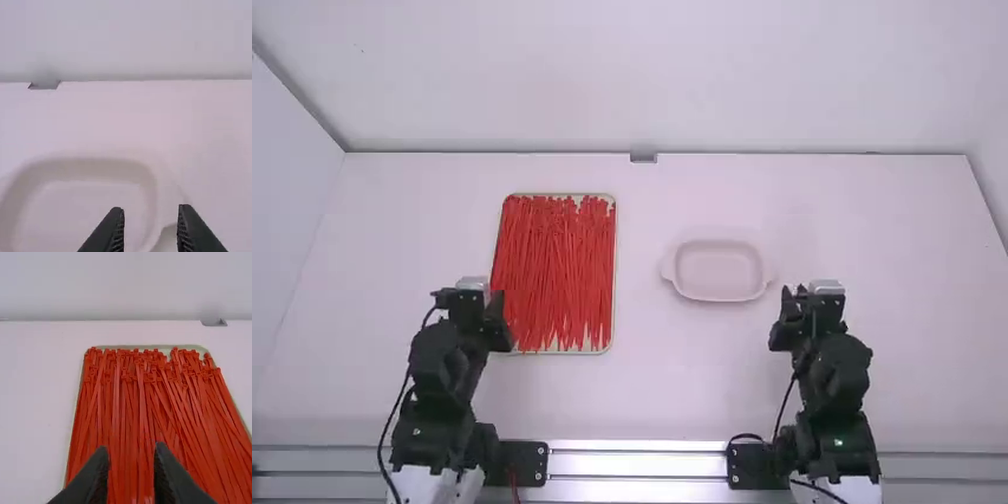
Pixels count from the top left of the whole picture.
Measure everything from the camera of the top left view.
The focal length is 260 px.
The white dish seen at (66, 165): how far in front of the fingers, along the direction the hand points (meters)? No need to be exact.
0.21 m
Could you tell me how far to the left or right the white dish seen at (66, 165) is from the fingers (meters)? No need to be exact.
left 0.12 m
